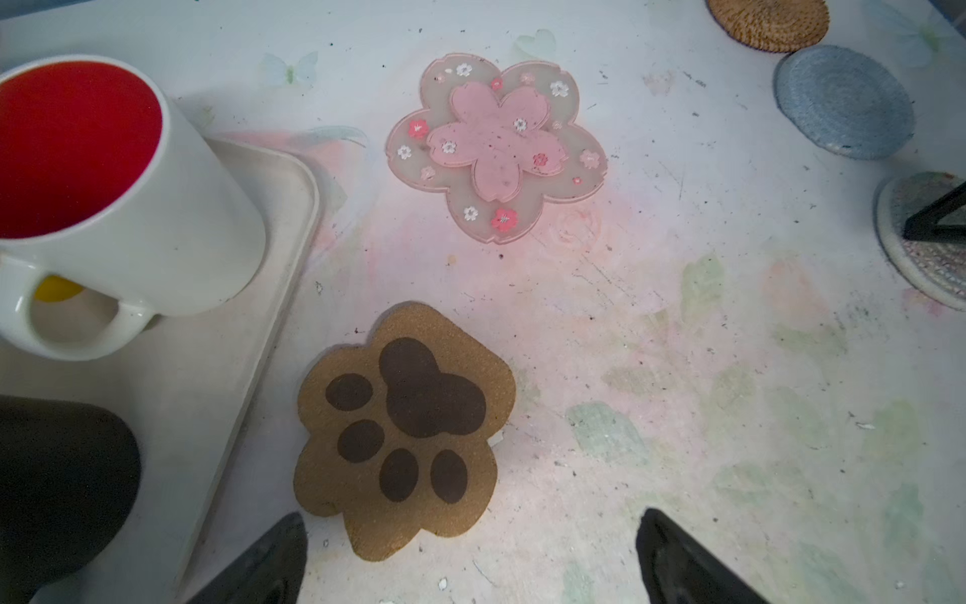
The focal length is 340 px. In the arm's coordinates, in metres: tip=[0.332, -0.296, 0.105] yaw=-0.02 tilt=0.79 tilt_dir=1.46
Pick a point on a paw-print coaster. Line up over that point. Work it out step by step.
Paw-print coaster: pixel (406, 434)
Going straight down, the gripper lands at: (457, 478)
Offset right in the picture ≈ -0.028 m
Offset up in the picture ≈ 0.021 m
Picture right, in the arm's axes = (cos(yaw), sin(yaw)) = (cos(-0.02), sin(-0.02)) = (1.000, -0.020)
Picture up, in the arm's axes = (-sin(yaw), cos(yaw)) = (0.020, 1.000)
Move = offset right × picture right + offset up × picture up = -0.028 × (1.000, -0.020) + 0.021 × (0.020, 1.000) = (-0.028, 0.022) m
New position = tip + move = (0.332, -0.296) + (-0.028, 0.022) = (0.304, -0.274) m
Length of the move = √((-0.028)² + 0.022²) = 0.036 m
Lined up before moving (within 0.02 m)? 0.036 ≥ 0.02, so no
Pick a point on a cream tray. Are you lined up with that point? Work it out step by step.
Cream tray: pixel (210, 376)
Going straight down, the gripper lands at: (457, 478)
Offset right in the picture ≈ -0.138 m
Offset up in the picture ≈ 0.050 m
Picture right, in the arm's axes = (cos(yaw), sin(yaw)) = (cos(-0.02), sin(-0.02)) = (1.000, -0.020)
Picture up, in the arm's axes = (-sin(yaw), cos(yaw)) = (0.020, 1.000)
Move = offset right × picture right + offset up × picture up = -0.138 × (1.000, -0.020) + 0.050 × (0.020, 1.000) = (-0.137, 0.053) m
New position = tip + move = (0.332, -0.296) + (-0.137, 0.053) = (0.195, -0.243) m
Length of the move = √((-0.137)² + 0.053²) = 0.147 m
Lined up (within 0.02 m)? 0.147 ≥ 0.02, so no
